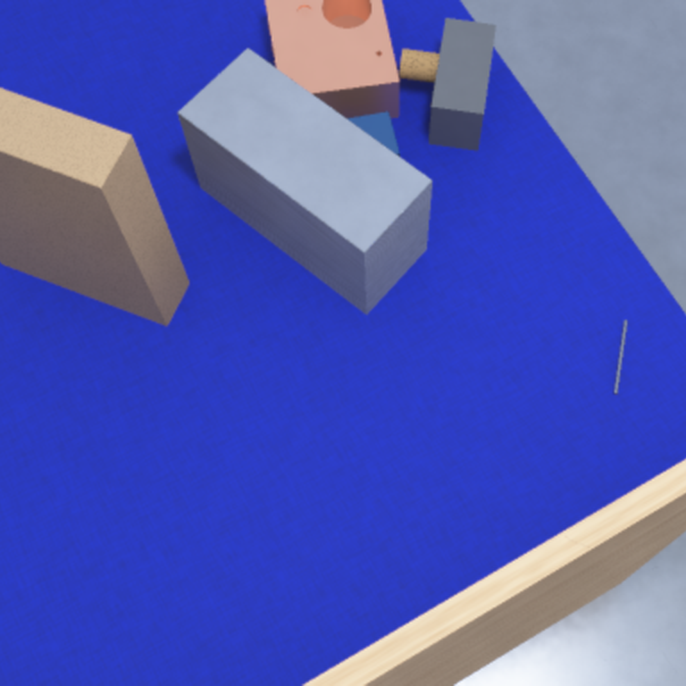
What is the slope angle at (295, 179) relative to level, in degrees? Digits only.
0
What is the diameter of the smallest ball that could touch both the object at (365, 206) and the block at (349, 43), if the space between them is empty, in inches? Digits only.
0.5
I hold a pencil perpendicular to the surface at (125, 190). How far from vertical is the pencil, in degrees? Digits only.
90
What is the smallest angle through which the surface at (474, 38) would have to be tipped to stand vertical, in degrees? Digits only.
90
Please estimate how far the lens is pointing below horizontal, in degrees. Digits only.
68
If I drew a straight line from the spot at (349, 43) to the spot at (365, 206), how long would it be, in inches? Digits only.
9.0
